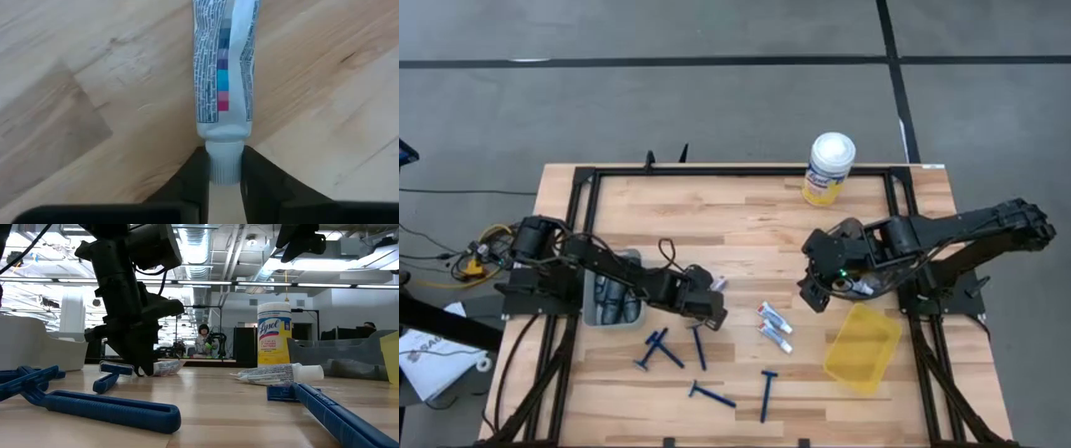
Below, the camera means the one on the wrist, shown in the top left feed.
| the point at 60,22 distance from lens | 89 millimetres |
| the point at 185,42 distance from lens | 96 millimetres |
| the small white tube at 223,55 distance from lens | 85 millimetres |
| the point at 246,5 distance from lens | 85 millimetres |
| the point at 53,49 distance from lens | 89 millimetres |
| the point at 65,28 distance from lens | 90 millimetres |
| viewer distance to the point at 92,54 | 92 millimetres |
